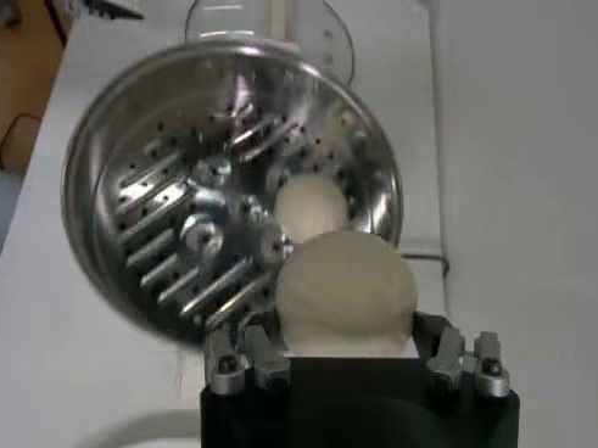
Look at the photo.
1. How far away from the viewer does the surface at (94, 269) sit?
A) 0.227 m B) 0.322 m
B
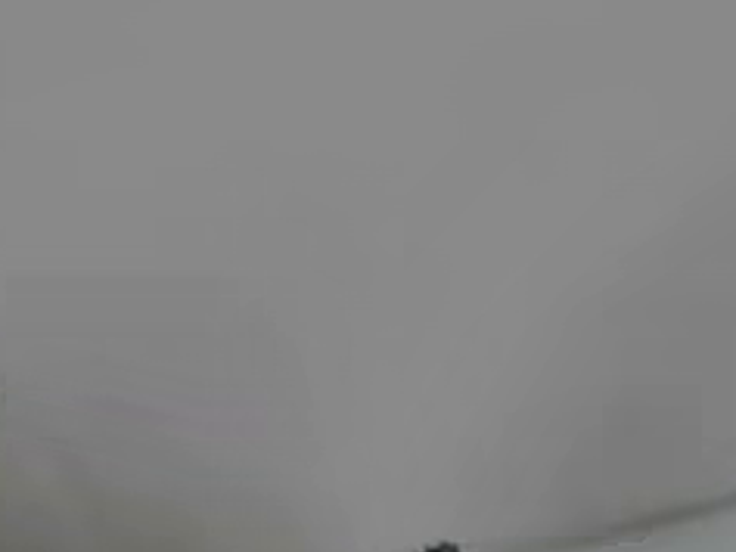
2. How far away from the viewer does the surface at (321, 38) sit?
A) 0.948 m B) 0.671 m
B
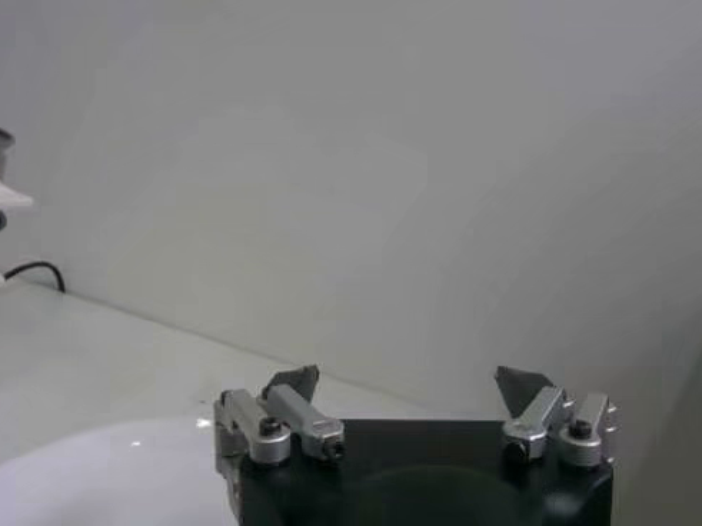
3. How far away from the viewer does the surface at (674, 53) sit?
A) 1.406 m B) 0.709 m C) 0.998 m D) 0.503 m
D
